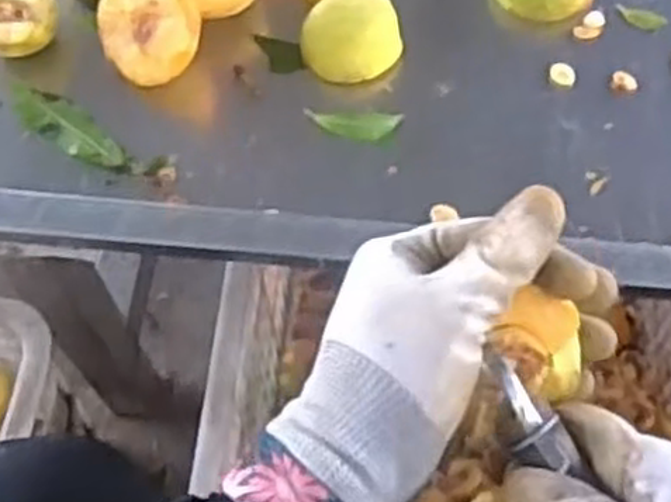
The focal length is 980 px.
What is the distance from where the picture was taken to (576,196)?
1.762 ft

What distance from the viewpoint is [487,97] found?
22.38 inches

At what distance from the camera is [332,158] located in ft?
1.837

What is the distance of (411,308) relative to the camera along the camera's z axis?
34.4cm

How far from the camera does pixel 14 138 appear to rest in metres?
0.570

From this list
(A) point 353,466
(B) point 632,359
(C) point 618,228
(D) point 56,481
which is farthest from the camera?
(B) point 632,359

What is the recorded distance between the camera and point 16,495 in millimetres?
453

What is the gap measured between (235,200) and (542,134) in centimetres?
17.8

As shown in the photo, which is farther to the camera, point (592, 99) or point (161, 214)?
point (592, 99)

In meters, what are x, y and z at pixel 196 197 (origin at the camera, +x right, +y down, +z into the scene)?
(-0.077, -0.030, 0.545)

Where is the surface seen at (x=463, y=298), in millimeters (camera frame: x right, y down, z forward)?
(44, 16, 341)

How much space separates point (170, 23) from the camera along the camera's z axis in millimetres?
554

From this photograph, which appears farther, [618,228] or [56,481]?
[618,228]

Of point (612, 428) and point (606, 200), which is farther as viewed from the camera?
point (606, 200)

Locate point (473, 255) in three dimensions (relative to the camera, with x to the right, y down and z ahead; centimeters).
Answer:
(4.9, 0.1, 34.7)

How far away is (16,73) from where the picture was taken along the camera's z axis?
599 millimetres

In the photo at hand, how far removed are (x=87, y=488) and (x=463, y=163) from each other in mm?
257

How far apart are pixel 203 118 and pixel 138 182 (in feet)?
0.227

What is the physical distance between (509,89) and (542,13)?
0.189 feet

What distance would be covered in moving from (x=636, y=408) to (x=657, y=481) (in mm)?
444

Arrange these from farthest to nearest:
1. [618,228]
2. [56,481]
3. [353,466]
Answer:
[618,228], [56,481], [353,466]

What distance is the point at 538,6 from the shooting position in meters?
0.587

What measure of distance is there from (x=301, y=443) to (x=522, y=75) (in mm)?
314
